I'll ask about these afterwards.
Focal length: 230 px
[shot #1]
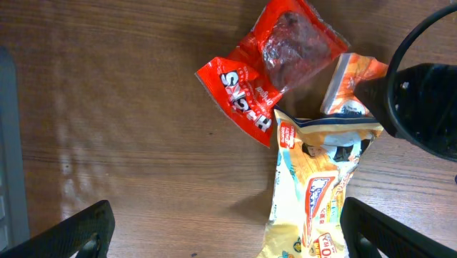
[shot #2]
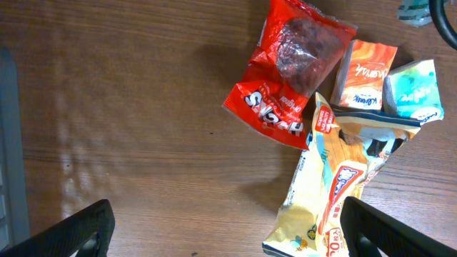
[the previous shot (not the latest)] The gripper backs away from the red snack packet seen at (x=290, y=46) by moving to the left.
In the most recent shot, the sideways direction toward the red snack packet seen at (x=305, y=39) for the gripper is right.
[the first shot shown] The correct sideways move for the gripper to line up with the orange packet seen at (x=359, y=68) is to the right.
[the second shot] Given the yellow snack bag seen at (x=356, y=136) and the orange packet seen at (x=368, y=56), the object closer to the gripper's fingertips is the yellow snack bag.
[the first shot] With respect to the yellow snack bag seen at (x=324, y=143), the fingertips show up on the left side of the frame.
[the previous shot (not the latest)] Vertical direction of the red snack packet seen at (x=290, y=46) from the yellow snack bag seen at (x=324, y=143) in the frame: up
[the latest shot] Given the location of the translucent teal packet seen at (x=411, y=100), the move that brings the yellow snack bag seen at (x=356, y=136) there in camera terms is 8.0 centimeters to the right, 4.1 centimeters up and 2.6 centimeters forward.
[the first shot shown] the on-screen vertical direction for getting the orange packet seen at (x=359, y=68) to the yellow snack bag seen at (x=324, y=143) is down
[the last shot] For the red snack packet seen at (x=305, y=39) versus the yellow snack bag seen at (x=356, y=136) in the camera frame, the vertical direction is up.
